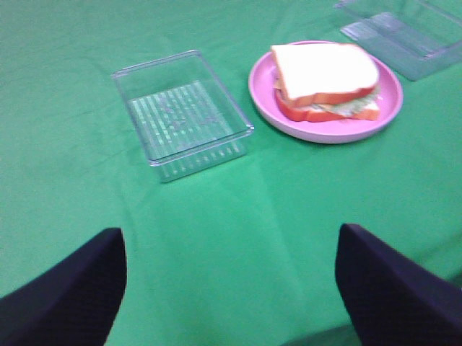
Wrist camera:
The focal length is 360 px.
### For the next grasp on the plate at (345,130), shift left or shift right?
I'd say right.

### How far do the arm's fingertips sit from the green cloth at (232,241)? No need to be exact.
Something like 27 cm.

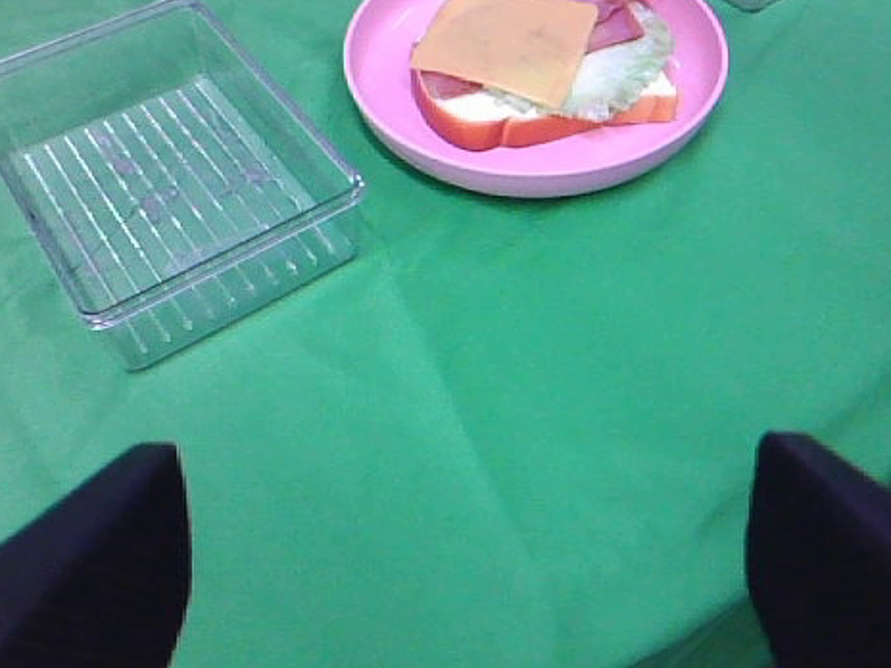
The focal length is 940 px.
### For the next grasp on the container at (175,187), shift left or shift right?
I'd say left.

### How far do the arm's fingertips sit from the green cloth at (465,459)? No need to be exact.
Something like 28 cm.

